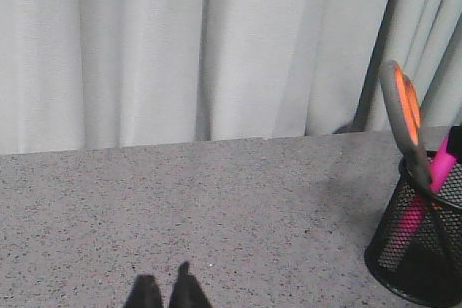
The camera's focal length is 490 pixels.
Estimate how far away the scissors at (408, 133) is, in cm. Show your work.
Real span ≈ 9.7 cm
Edge pixels: (391, 60), (422, 186)
Span in pixels = √((422 − 391)² + (186 − 60)²) = 130 px
Distance = focal length × real span ÷ span in pixels = 490 × 9.7 ÷ 130 = 36.6 cm
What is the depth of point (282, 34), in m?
0.53
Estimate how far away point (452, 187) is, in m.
0.40
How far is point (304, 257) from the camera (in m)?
0.43
